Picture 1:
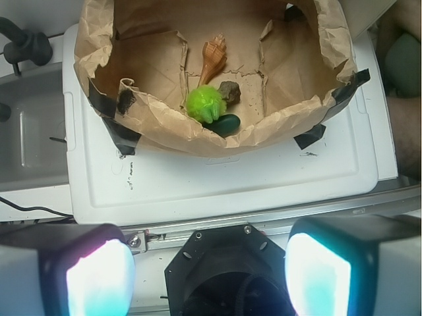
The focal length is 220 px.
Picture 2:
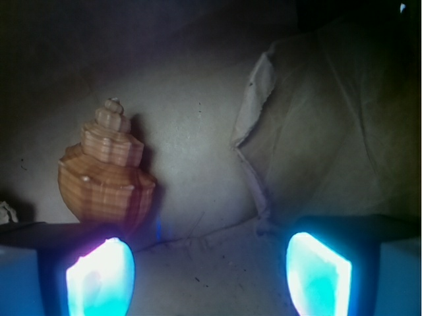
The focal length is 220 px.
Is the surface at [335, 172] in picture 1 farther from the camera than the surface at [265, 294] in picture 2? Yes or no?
yes
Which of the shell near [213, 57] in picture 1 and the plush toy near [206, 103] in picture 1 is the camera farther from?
the shell
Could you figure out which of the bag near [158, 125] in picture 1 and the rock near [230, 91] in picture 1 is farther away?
the rock
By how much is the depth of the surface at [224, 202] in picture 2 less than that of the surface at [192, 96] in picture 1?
15.0 cm
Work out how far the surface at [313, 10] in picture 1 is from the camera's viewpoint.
20.1 cm
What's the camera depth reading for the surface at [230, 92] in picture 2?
9.3 cm
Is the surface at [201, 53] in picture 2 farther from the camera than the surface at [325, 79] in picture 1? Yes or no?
no
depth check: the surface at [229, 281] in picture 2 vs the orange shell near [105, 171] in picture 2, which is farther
the surface at [229, 281] in picture 2
